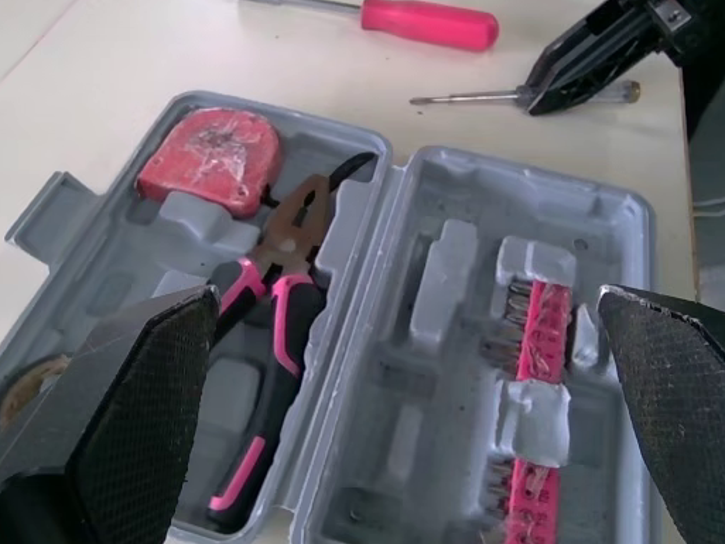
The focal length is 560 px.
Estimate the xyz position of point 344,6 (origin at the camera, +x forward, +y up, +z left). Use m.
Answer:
(0.370, 0.179, 0.012)

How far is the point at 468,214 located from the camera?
0.27 meters

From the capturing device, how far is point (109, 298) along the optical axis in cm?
24.2

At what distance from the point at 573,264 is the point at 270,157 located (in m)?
0.15

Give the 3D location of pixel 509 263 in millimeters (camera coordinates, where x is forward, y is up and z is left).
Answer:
(246, 4, -65)

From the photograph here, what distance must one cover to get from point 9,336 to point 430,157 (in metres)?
0.20

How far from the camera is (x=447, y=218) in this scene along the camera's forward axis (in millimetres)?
269

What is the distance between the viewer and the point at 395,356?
228 millimetres

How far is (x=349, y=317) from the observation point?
0.23m

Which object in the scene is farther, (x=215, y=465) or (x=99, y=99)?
(x=99, y=99)

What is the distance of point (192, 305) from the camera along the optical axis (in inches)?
3.47

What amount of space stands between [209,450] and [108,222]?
4.54 inches

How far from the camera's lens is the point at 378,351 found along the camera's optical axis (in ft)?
0.74

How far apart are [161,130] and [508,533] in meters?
0.24

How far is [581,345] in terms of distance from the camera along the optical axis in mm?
229

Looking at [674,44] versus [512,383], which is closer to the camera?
[512,383]

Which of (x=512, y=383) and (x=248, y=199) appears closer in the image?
(x=512, y=383)

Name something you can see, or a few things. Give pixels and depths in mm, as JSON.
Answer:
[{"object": "pink bit strip", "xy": [546, 335], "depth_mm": 229}, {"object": "pink tape measure", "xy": [211, 160], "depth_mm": 266}]
